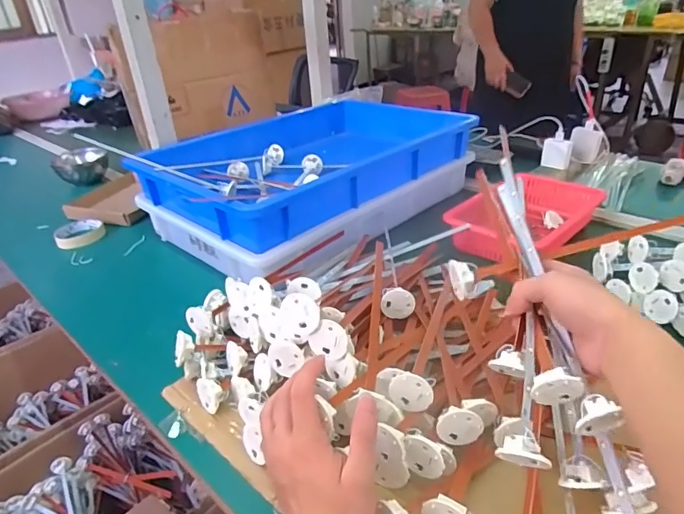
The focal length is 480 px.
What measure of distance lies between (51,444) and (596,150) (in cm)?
126.3

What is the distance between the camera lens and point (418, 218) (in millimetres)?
903

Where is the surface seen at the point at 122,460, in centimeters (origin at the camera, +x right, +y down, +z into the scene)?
(-49.2, 45.7, 107.0)

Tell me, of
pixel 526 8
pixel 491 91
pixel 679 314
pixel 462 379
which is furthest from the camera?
pixel 491 91

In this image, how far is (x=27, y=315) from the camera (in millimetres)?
1616

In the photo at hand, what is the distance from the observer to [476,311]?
59.6 cm

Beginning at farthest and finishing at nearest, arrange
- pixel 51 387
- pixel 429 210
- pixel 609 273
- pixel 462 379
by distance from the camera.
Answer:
pixel 51 387 → pixel 429 210 → pixel 609 273 → pixel 462 379

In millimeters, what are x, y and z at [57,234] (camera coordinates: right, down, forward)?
(-525, -41, 880)

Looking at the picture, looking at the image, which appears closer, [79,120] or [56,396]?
[56,396]

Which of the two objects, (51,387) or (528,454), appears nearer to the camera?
(528,454)

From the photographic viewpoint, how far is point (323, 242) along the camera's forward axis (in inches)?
28.28

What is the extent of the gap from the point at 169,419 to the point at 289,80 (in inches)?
75.32

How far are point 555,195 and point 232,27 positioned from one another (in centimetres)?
83.7

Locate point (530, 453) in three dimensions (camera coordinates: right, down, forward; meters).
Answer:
(0.137, 0.142, 0.346)

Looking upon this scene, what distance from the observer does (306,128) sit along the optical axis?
3.592ft

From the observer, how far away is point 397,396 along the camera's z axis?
16.81 inches

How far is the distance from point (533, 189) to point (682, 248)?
0.309 m

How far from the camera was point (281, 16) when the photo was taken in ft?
8.379

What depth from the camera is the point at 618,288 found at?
0.612 metres

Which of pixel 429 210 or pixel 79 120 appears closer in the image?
pixel 429 210

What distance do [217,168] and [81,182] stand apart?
0.420 m

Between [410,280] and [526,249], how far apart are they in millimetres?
220

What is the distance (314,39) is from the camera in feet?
3.598
